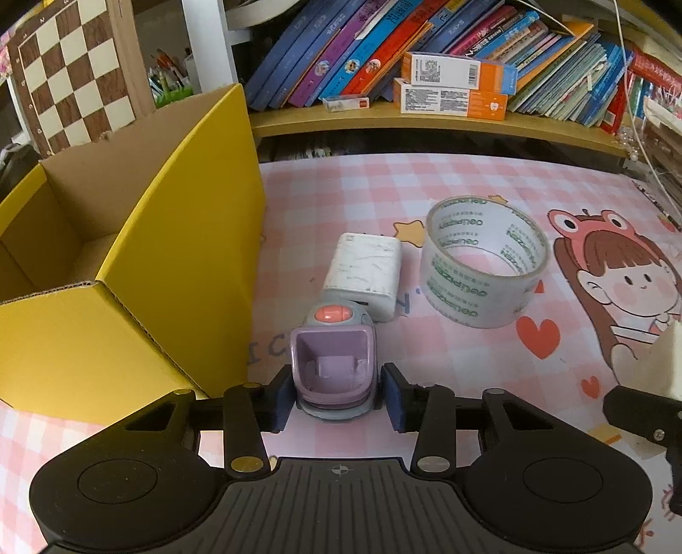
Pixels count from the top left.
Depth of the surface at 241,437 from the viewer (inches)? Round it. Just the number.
3
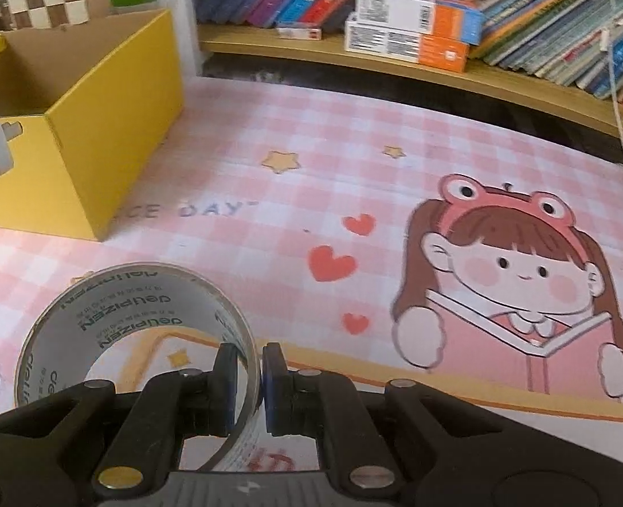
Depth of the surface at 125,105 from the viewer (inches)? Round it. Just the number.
12
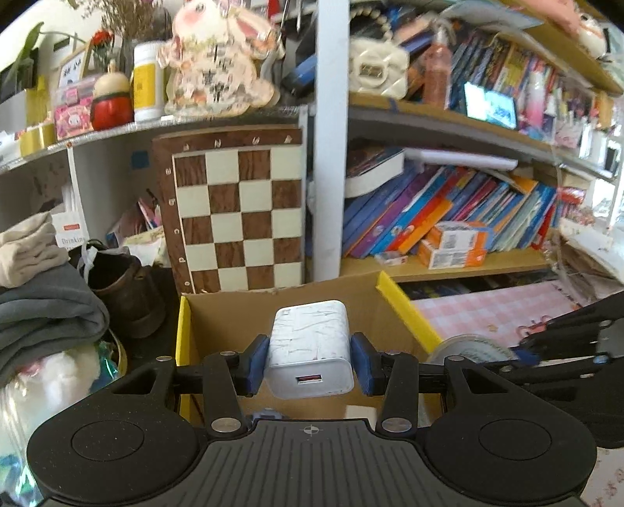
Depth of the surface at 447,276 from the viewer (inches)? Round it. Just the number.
20
